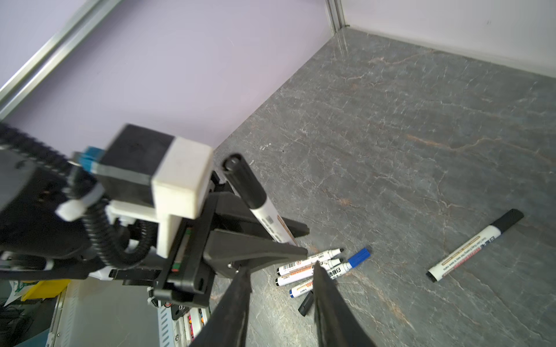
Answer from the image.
For the fingertips to be even with the blue cap @ (363,253), the arm must advance 15 cm.
Distance from the fingertips to the black pen cap @ (238,172): 5 cm.
Horizontally, the blue cap @ (363,253) is offset from the gripper to the right.
